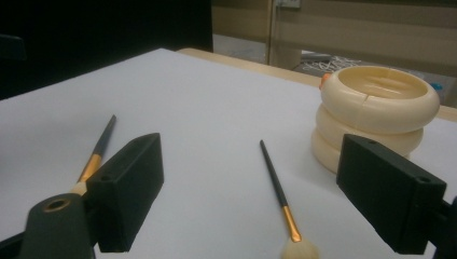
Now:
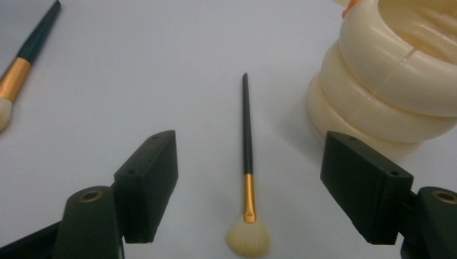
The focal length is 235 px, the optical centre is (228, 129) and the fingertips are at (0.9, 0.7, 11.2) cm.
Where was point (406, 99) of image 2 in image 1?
[377, 126]
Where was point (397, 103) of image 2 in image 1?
[373, 130]
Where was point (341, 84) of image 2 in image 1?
[333, 128]
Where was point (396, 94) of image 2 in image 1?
[369, 124]
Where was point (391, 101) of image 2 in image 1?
[369, 130]
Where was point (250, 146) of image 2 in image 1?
[280, 187]
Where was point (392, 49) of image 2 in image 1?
[355, 98]
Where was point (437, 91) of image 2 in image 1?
[392, 116]
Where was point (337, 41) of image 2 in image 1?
[321, 103]
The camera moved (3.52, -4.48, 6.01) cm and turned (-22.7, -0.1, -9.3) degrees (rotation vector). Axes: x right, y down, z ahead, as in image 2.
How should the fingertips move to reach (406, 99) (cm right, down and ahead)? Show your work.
Match in image 1: (377, 126)
Lens distortion: small
With the camera's turn undone = (377, 126) rotated by (22.7, 0.1, 9.3) degrees = (394, 55)
Parallax in y = 55 - 99 = -44 px
Pixels from centre = 55 - 129 = -74 px
Depth = (focal length * move down - pixels from centre * move ahead) / parallax = (235 * (-4.48) - (-74) * 6.01) / (-44) = (-1052.8 - (-444.74)) / (-44) = -608.06 / (-44) = 13.8 cm
Right of the camera ≈ 10.6 cm
Down from the camera ≈ -1.8 cm
From the fingertips = (right, down, depth) - fingertips = (10.6, -1.8, 13.8) - (0.9, 0.7, 11.2) = (9.7, -2.5, 2.6) cm
If I closed now, would that point be between the fingertips? no
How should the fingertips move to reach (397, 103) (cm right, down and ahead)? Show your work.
Match in image 1: (373, 130)
Lens distortion: small
With the camera's turn undone = (373, 130) rotated by (22.7, 0.1, 9.3) degrees = (388, 58)
Parallax in y = 58 - 103 = -45 px
Pixels from centre = 58 - 129 = -71 px
Depth = (focal length * move down - pixels from centre * move ahead) / parallax = (235 * (-4.48) - (-71) * 6.01) / (-45) = (-1052.8 - (-426.71)) / (-45) = -626.09 / (-45) = 13.9 cm
Right of the camera = (x - centre x) * depth / focal length = (397 - 228) * 13.9 / 235 = 10.0 cm
Down from the camera = (y - centre y) * depth / focal length = (103 - 129) * 13.9 / 235 = -1.5 cm
From the fingertips = (right, down, depth) - fingertips = (10.0, -1.5, 13.9) - (0.9, 0.7, 11.2) = (9.1, -2.2, 2.7) cm
If I closed now, would that point be between the fingertips? no
